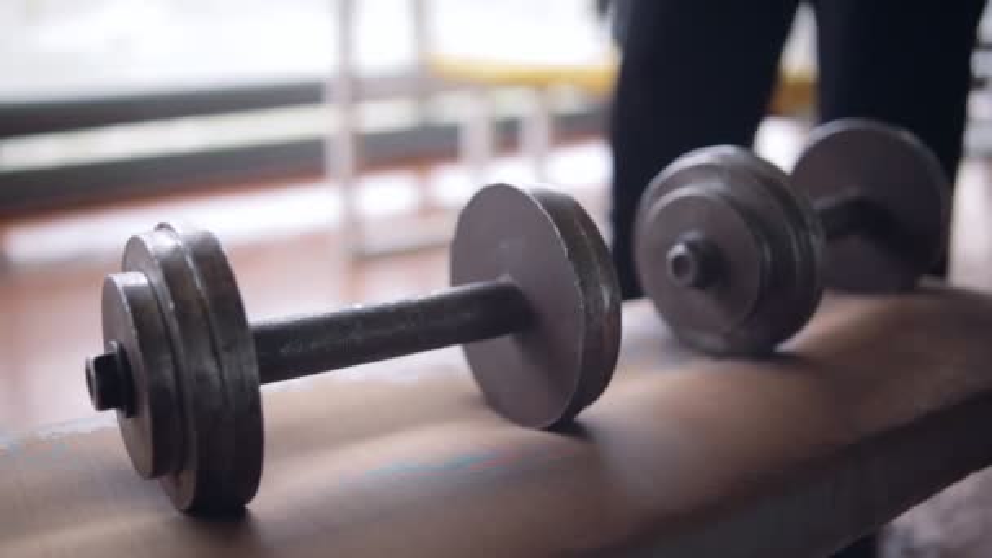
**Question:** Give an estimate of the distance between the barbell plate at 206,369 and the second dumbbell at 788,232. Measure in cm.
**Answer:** Roughly 40.4 cm

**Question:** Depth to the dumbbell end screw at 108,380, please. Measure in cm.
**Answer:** Roughly 72.1 cm

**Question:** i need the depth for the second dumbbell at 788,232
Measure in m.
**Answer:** Roughly 0.923 m

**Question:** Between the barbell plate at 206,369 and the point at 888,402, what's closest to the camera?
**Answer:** The barbell plate at 206,369

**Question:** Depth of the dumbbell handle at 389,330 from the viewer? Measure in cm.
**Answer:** Roughly 80.9 cm

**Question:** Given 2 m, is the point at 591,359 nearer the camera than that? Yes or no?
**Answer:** Yes

